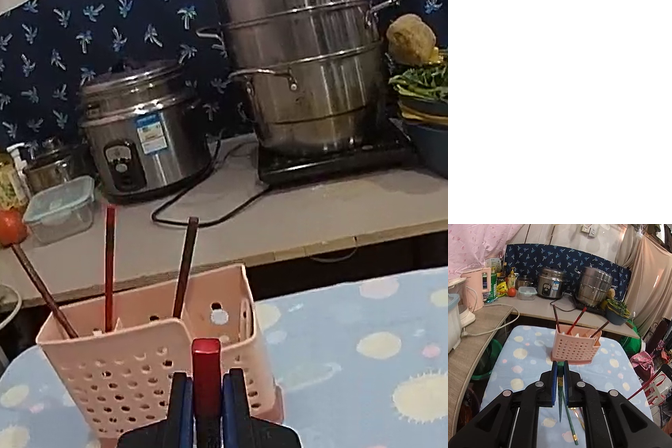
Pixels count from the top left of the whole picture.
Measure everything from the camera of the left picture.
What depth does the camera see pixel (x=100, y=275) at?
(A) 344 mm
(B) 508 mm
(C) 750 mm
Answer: (C)
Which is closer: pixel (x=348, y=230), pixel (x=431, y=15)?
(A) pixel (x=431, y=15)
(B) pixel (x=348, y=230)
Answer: (B)
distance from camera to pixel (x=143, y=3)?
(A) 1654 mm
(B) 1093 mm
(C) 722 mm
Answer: (B)
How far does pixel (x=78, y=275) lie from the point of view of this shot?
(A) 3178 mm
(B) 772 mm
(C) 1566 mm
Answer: (B)
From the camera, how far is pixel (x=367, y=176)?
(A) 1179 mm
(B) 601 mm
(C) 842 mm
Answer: (C)
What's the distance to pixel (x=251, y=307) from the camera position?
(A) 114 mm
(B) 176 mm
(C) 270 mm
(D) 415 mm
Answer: (D)
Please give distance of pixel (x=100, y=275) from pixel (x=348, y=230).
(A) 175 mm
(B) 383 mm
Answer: (B)
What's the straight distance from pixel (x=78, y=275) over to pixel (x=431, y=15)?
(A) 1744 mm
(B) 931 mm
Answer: (B)
